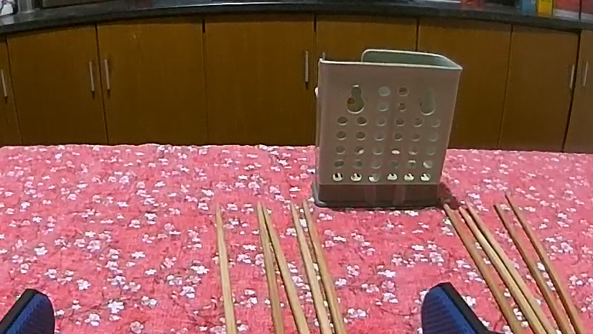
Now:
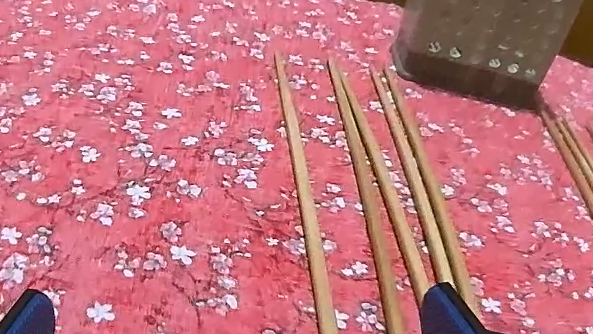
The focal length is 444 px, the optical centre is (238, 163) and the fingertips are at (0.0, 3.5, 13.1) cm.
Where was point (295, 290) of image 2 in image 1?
out of view
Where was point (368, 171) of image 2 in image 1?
[277, 278]
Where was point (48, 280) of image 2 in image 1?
out of view
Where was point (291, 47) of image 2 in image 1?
[230, 198]
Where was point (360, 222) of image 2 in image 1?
[267, 311]
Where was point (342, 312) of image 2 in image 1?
out of view
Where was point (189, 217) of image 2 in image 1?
[149, 318]
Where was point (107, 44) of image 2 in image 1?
[93, 210]
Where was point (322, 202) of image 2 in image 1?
[240, 302]
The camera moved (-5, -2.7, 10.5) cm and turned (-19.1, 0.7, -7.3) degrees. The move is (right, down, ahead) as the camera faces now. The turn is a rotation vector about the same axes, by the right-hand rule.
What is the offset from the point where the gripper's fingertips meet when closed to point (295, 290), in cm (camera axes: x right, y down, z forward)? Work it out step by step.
Same point in image 1: out of view, so can't triangulate
Estimated depth ≈ 18.0 cm
Right of the camera ≈ 2.4 cm
Down from the camera ≈ 5.3 cm
From the fingertips = (right, down, depth) - fingertips = (2.4, 5.3, 18.0) - (0.0, 3.5, 13.1) = (2.4, 1.8, 4.9) cm
Between the fingers? no
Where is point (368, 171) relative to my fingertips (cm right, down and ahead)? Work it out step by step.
Same point in image 1: (277, 278)
Lens distortion: small
With the camera's turn undone = (277, 278) rotated by (19.1, -0.7, 7.3) degrees = (265, 131)
Disparity in x = 265 - 368 = -103 px
Pixels from centre = 265 - 238 = 27 px
Depth = (focal length × move right - pixels from centre × move ahead) / disparity = (444 × (-5) - 27 × 10.5) / (-103) = (-2220 - 283.5) / (-103) = -2503.5 / (-103) = 24.3 cm
Right of the camera ≈ 7.3 cm
Down from the camera ≈ 0.4 cm
From the fingertips = (right, down, depth) - fingertips = (7.3, 0.4, 24.3) - (0.0, 3.5, 13.1) = (7.3, -3.1, 11.2) cm
Between the fingers? no
